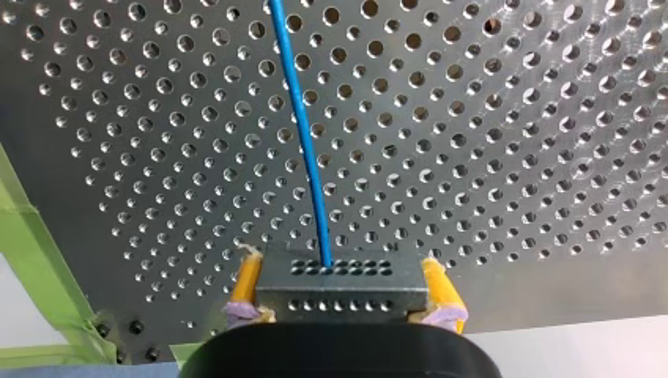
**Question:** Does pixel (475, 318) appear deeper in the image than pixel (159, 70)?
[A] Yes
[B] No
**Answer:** [A]

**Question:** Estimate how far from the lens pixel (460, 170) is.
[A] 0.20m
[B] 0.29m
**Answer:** [B]

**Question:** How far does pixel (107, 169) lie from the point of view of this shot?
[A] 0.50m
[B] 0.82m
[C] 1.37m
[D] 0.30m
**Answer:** [D]

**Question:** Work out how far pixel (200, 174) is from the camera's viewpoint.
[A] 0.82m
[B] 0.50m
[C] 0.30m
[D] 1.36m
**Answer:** [C]

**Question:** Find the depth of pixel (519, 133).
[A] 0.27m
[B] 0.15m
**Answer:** [A]

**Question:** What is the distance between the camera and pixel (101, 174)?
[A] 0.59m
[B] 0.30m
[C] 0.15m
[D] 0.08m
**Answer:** [B]

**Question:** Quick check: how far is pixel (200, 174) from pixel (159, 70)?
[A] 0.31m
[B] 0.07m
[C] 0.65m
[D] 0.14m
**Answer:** [B]

